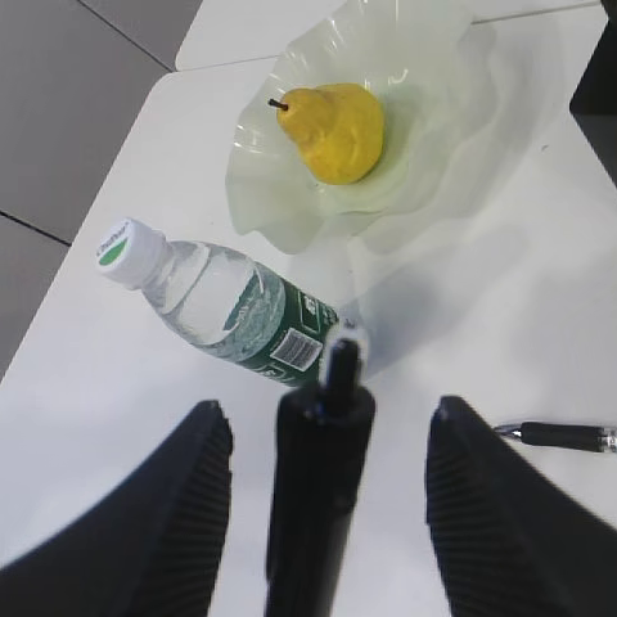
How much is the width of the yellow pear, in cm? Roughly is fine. 7
